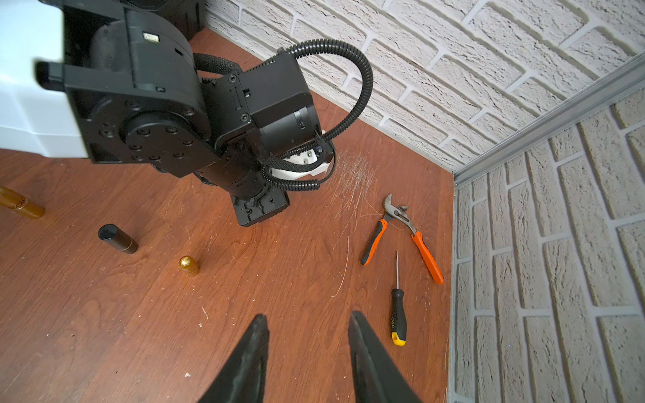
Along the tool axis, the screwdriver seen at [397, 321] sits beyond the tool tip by 21.2 cm.
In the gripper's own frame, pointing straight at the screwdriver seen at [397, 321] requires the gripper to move down.
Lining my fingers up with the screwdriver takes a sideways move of 15.2 cm right.
